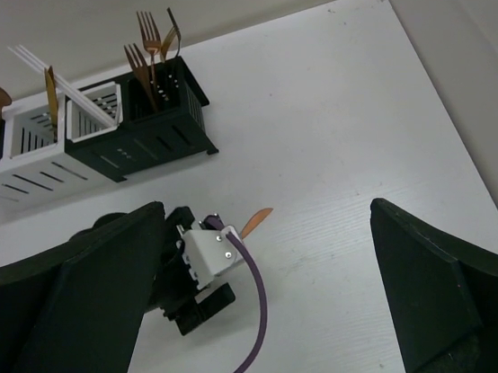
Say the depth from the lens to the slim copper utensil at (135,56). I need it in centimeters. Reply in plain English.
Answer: It's about 49.5 cm away.
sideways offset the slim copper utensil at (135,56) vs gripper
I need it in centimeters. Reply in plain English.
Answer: About 19.5 cm left.
